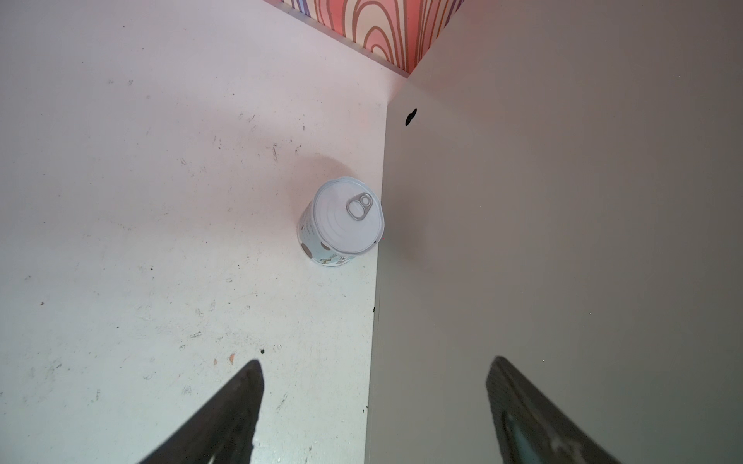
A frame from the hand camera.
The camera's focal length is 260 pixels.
**Question:** Find the left/right offset of the can at (x=341, y=221) relative to the tips of the gripper.
**Answer:** Left 27 millimeters

**Question:** How far past the fingertips, in the pointing direction, is the can at (x=341, y=221)?
**Answer:** ~161 millimeters

